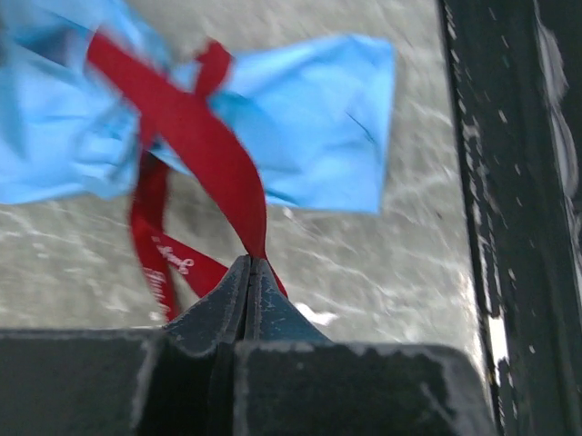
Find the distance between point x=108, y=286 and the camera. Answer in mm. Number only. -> 333
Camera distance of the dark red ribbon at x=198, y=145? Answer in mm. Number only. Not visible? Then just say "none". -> 173
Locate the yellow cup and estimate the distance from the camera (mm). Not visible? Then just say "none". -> none
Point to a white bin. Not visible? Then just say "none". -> none
